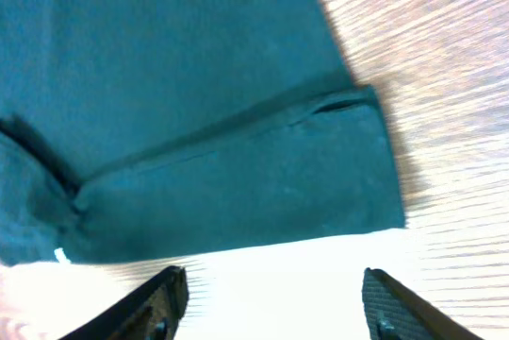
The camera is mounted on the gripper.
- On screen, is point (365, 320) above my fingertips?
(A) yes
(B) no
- (B) no
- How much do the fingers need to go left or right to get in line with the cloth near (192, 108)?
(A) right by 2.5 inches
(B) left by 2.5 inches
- (B) left by 2.5 inches
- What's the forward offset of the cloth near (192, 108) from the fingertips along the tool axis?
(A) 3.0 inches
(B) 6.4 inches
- (B) 6.4 inches
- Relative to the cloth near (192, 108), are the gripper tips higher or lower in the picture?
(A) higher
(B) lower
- (B) lower
